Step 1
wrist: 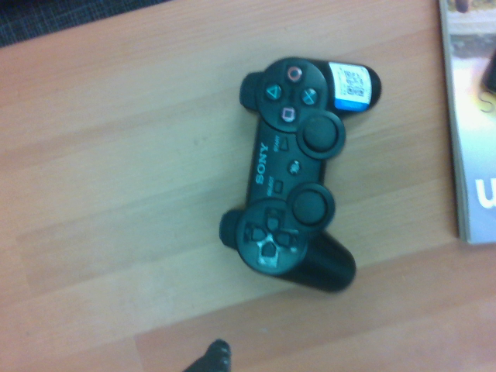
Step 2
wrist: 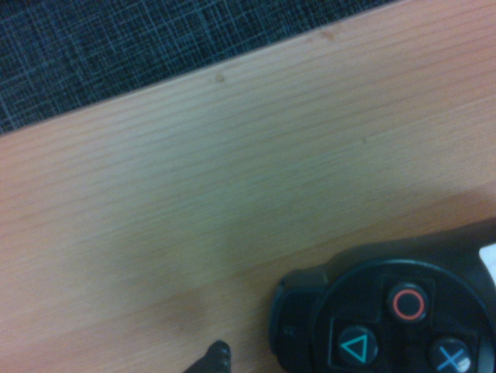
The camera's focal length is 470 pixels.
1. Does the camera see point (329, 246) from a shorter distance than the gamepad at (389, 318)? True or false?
False
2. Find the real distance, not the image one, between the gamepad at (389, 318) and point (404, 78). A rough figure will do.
Roughly 76 mm
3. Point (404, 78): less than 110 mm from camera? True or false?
False
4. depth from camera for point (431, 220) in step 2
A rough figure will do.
Roughly 152 mm
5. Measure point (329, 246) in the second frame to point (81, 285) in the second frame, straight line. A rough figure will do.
Roughly 78 mm
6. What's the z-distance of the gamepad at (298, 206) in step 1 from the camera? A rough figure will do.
Roughly 286 mm
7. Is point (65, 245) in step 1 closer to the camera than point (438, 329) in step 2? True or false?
False
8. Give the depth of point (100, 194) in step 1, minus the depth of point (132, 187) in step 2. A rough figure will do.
183 mm
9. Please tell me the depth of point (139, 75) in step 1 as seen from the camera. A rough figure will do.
Roughly 330 mm
